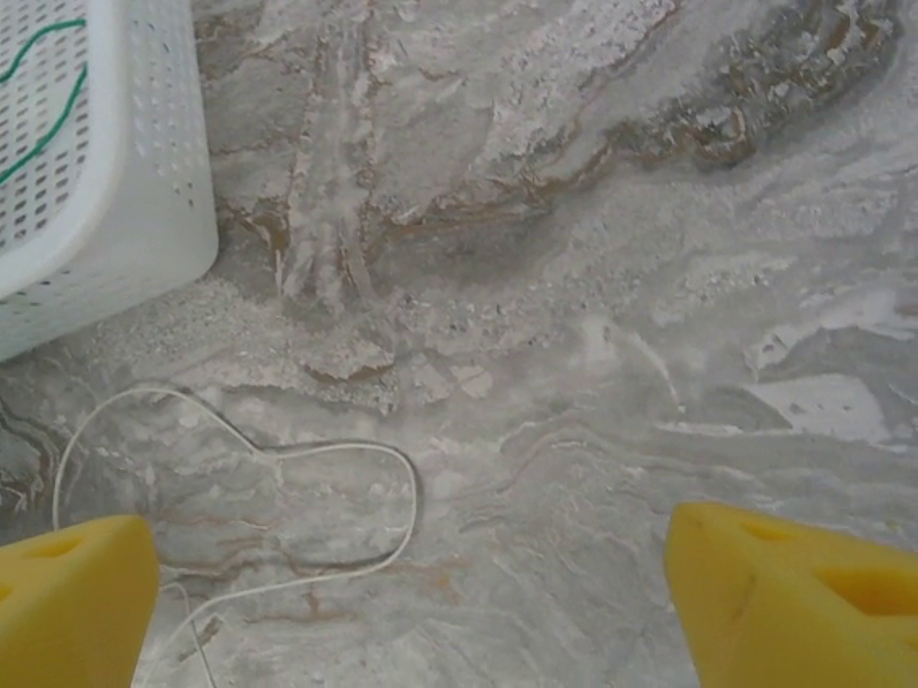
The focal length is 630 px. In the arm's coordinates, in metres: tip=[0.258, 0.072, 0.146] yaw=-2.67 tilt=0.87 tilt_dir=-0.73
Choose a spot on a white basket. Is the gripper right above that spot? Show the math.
White basket: at (99, 190)
Going straight down, the gripper lands at: (568, 530)
Offset right in the picture ≈ -0.104 m
Offset up in the picture ≈ 0.096 m
Picture right, in the arm's axes = (cos(yaw), sin(yaw)) = (cos(-2.67), sin(-2.67)) = (-0.891, -0.454)
Picture up, in the arm's axes = (-sin(yaw), cos(yaw)) = (0.454, -0.891)
Move = offset right * picture right + offset up * picture up = -0.104 * (-0.891, -0.454) + 0.096 * (0.454, -0.891) = (0.136, -0.038) m
Target = tip + move = (0.258, 0.072) + (0.136, -0.038) = (0.394, 0.034) m
Distance to move = sqrt(0.136^2 + (-0.038)^2) = 0.141 m
Lined up (within 0.02 m)? 0.141 >= 0.02, so no
